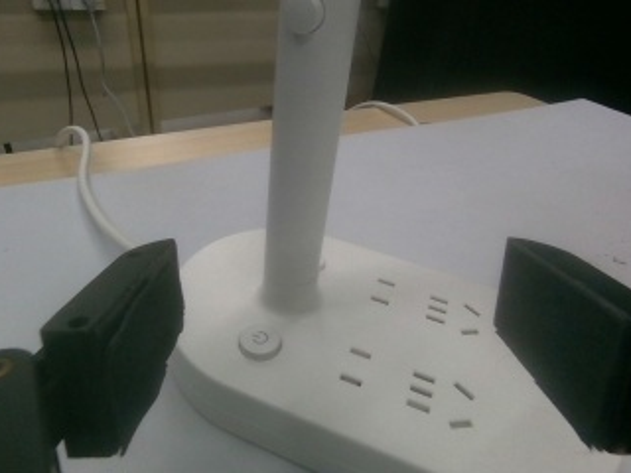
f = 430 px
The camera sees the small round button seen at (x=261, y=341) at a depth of 15.9 cm.
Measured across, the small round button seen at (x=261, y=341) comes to 1.5 cm.
